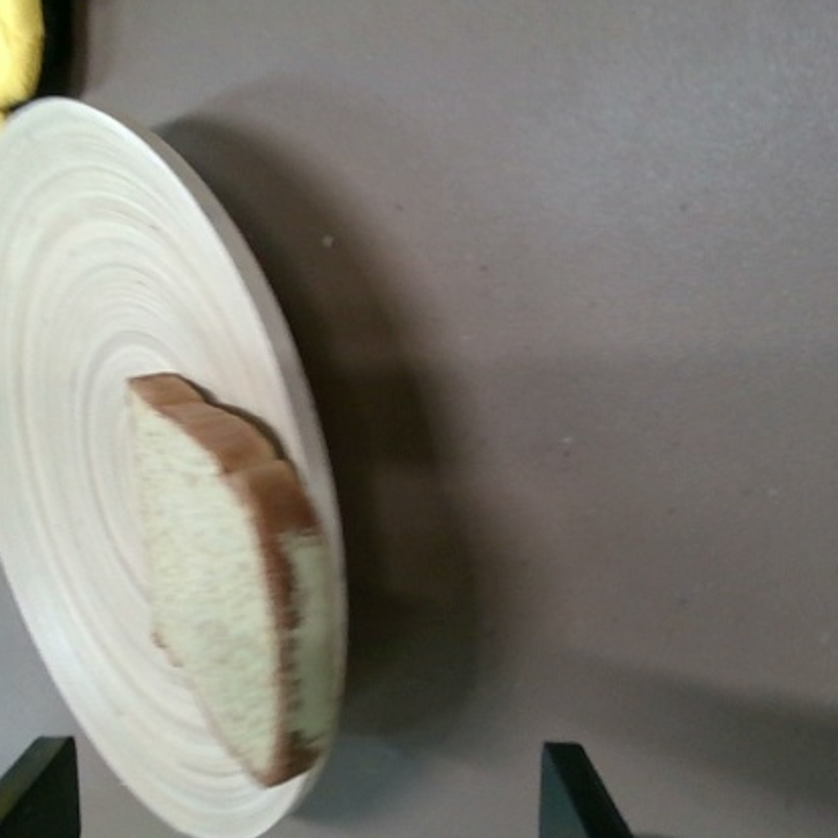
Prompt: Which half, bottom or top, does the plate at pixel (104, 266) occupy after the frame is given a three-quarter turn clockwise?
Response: bottom

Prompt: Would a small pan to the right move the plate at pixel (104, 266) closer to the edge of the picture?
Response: yes

